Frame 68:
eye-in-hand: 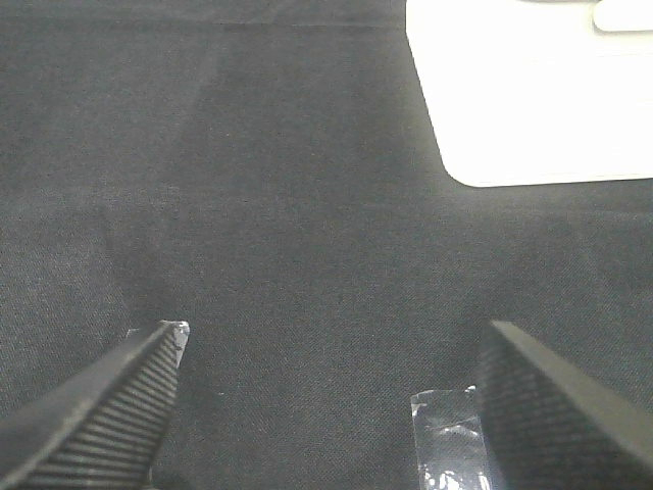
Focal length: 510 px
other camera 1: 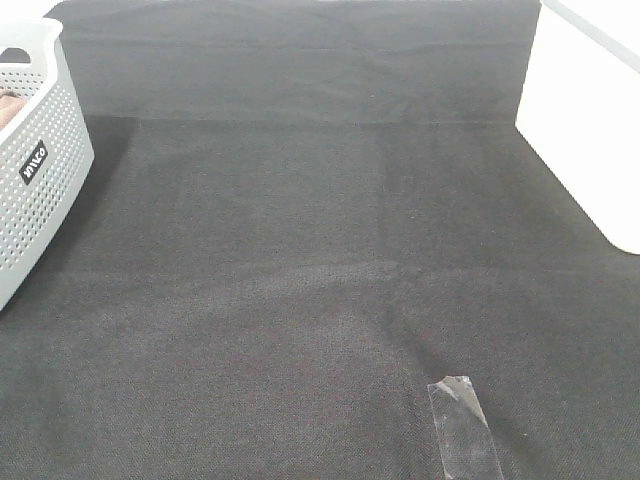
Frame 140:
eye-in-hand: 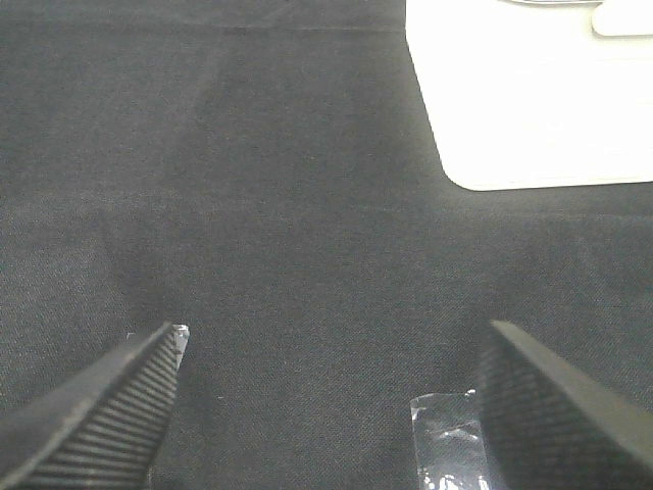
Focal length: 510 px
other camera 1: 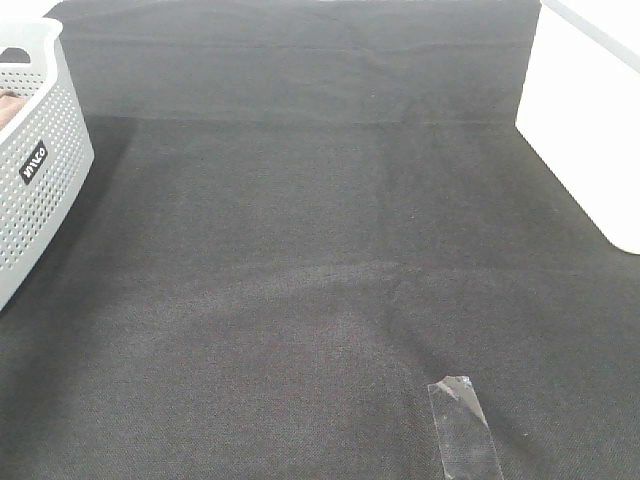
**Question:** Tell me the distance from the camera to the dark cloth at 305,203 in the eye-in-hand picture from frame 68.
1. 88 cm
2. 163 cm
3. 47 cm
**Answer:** 3

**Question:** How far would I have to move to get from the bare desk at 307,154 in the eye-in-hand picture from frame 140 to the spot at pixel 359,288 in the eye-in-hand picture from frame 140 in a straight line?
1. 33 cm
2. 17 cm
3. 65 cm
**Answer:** 2

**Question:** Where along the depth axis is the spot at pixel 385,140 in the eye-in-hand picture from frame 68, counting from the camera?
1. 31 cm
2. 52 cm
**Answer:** 2

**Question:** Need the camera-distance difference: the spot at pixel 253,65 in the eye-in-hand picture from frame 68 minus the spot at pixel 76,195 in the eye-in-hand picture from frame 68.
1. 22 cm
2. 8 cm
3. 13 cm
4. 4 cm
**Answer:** 3

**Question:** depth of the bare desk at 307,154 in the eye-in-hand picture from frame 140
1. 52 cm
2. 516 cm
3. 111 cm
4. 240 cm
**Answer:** 1

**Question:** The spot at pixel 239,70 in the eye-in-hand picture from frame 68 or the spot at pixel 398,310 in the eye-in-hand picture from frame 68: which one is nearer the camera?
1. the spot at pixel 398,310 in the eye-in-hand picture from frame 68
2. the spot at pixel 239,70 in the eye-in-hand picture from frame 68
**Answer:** 1

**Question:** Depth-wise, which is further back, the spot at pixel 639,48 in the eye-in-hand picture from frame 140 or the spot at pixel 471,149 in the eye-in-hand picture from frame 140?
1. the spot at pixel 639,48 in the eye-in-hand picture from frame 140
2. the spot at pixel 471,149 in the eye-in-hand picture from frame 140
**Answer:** 2

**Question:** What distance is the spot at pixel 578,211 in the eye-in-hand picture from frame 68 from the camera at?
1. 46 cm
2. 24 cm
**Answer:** 1

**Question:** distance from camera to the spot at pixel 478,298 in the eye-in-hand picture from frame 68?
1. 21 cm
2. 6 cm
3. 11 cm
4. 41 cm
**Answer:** 4

